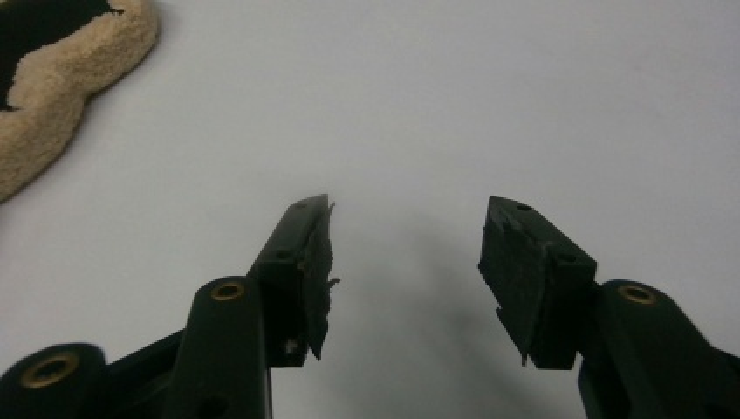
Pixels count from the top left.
**Can you tell how far pixel (473, 42) is from the camera? (Unit: meters) Tell me briefly.**
Around 0.238 meters.

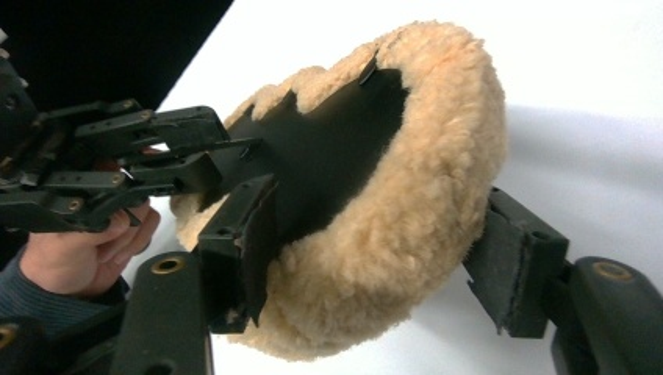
**Can you tell how far pixel (394, 217) is from the camera? (Unit: meters) Tell me briefly.**
Around 0.094 meters.

